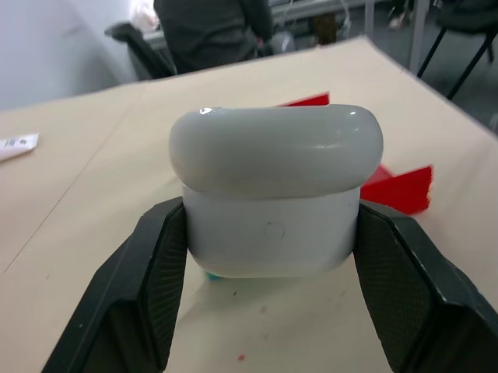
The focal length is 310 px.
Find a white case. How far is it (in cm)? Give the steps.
Position in the image: (274, 198)
Edge pixels: (182, 194), (360, 189)
Span in pixels = √((360 − 182)² + (194 − 189)²) = 178 px
Actual span ≈ 5.0 cm
Distance = focal length × actual span / span in pixels = 310 × 5.0 / 178 = 8.7 cm
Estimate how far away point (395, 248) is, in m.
0.07
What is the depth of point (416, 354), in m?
0.06
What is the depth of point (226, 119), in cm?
7.7
